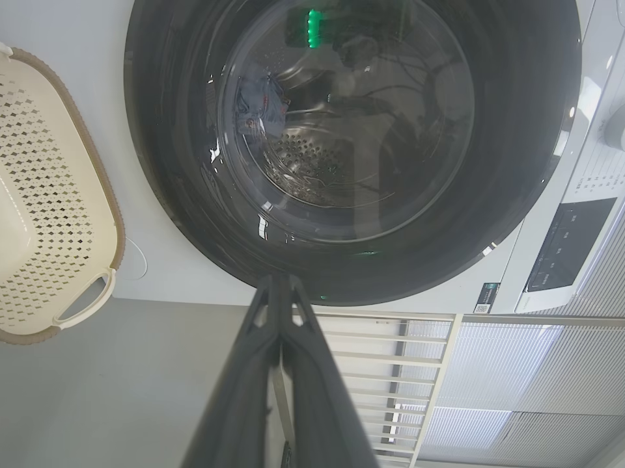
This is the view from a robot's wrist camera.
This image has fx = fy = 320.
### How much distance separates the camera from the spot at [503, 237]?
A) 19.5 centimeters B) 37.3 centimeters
B

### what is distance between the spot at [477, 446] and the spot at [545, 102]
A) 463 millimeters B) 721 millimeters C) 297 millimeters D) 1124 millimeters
D

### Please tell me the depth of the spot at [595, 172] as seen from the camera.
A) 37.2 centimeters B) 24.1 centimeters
A

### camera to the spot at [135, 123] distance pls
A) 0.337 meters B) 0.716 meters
A

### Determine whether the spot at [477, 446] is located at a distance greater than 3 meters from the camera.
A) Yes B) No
B

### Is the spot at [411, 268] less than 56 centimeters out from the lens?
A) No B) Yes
B

